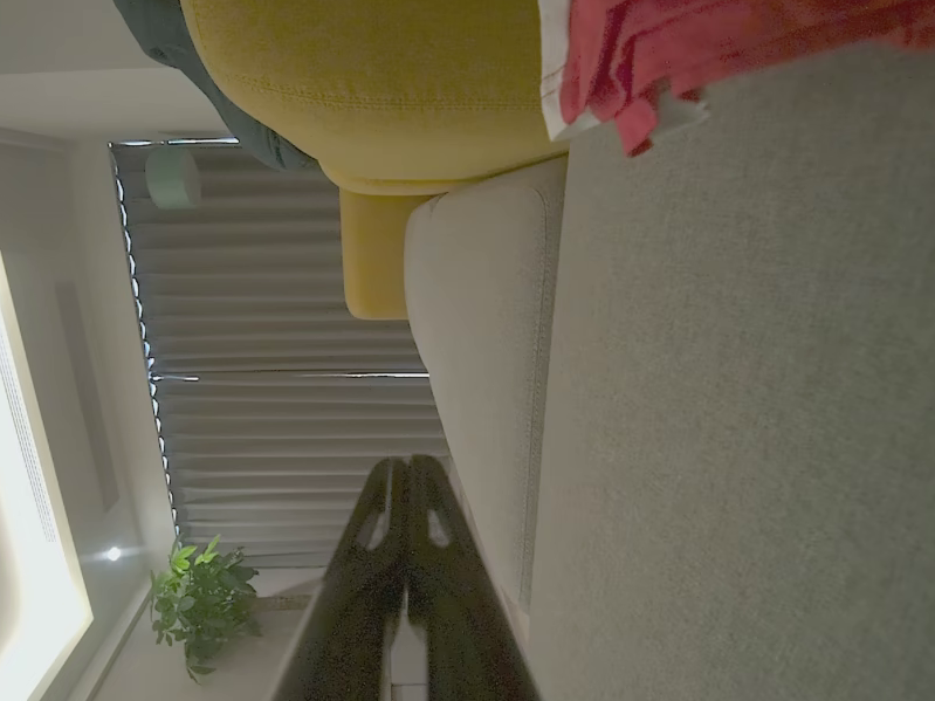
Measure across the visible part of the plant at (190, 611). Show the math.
Real size ≈ 73.3 cm
Endpoints: (156, 638), (247, 567)
Size in pixels = √((247 - 156)² + (638 - 567)²) = 115 px
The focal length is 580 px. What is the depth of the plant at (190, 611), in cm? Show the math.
Depth = focal length · real size / size in pixels = 580 · 73.3 / 115 = 369.7 cm
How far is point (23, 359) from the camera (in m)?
3.013
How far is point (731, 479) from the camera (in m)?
0.189
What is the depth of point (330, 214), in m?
3.634
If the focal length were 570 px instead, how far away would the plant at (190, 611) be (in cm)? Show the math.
Depth = focal length · real size / size in pixels = 570 · 73.3 / 115 = 363.3 cm
